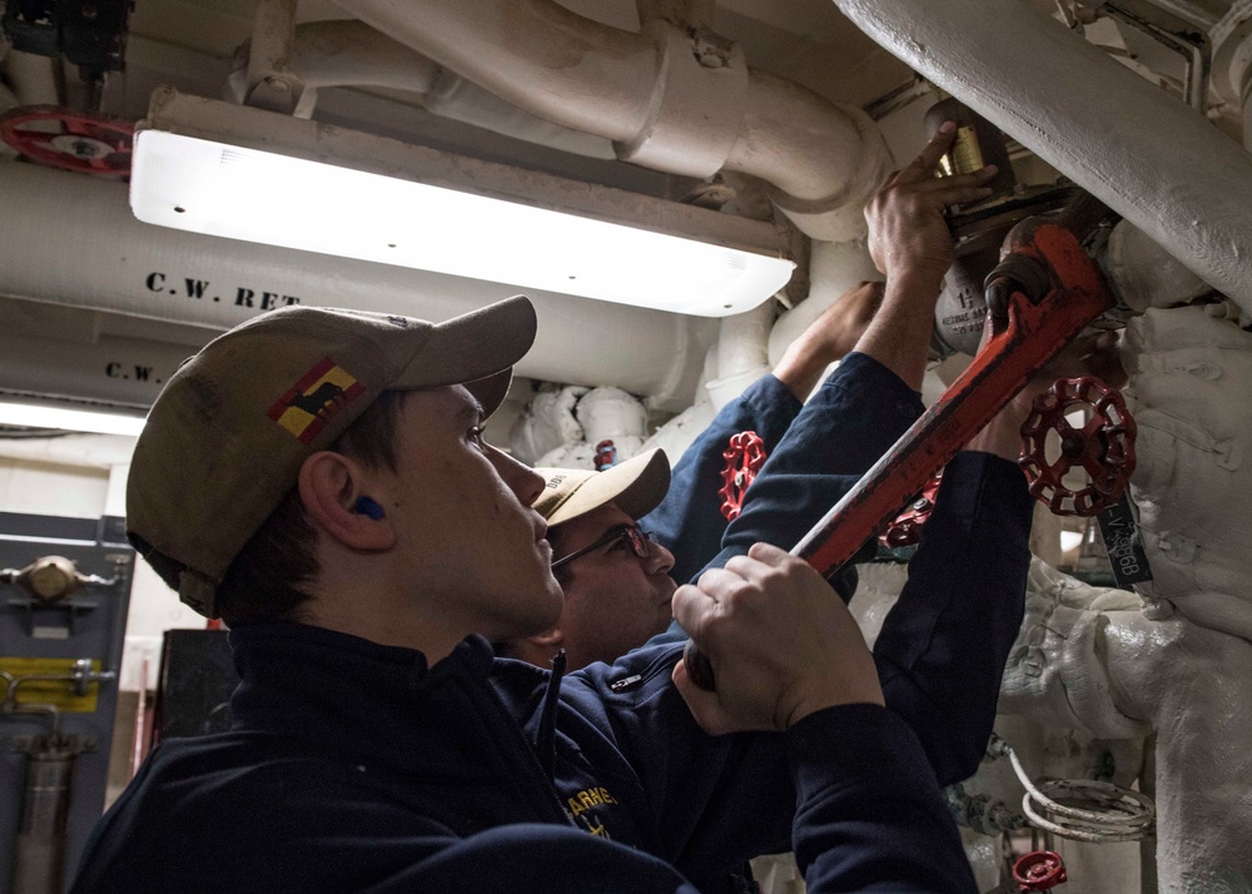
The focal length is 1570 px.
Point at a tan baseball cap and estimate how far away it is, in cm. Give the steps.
Pixel: (288, 420)
Opposite edges: (127, 517), (525, 299)
Span in the image = sqrt((525 - 127)**2 + (517 - 299)**2) = 454 px
Real span ~ 30.5 cm
Distance from the camera = focal length * real span / span in the image = 1570 * 30.5 / 454 = 105.5 cm
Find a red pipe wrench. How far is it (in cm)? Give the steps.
Pixel: (988, 383)
Opposite edges: (710, 688), (1108, 210)
Span in the image = sqrt((1108 - 710)**2 + (688 - 210)**2) = 622 px
Real span ~ 44.4 cm
Distance from the camera = focal length * real span / span in the image = 1570 * 44.4 / 622 = 112.1 cm
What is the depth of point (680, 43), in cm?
157.9
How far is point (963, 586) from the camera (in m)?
1.15
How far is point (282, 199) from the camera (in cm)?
159.2
